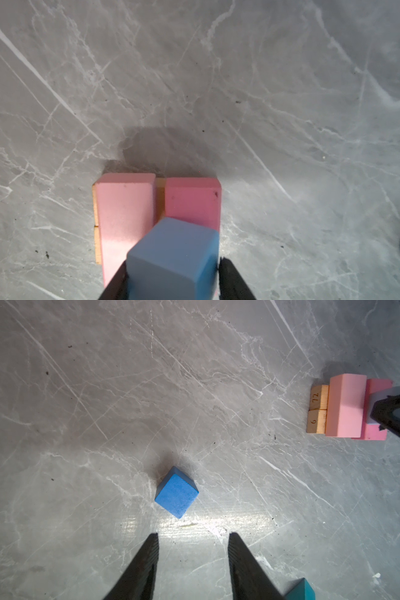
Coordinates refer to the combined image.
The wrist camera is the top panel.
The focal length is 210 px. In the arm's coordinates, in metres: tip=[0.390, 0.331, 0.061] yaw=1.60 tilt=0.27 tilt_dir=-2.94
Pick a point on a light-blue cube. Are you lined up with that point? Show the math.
Light-blue cube: at (173, 254)
Going straight down, the gripper lands at: (175, 270)
Gap right in the picture ≈ 0.000 m
Gap up in the picture ≈ 0.017 m
Picture right, in the arm's axes = (cos(yaw), sin(yaw)) = (cos(1.60), sin(1.60)) = (-0.029, 1.000)
Picture up, in the arm's axes = (-sin(yaw), cos(yaw)) = (-1.000, -0.029)
Move = gap right · picture right + gap up · picture up = 0.000 · (-0.029, 1.000) + 0.017 · (-1.000, -0.029) = (-0.017, 0.000) m
Goal = tip + move = (0.390, 0.331) + (-0.017, 0.000) = (0.373, 0.331) m
Distance to move = √((-0.017)² + 0.000²) = 0.017 m
Lined up (within 0.02 m)? 0.017 < 0.02, so yes
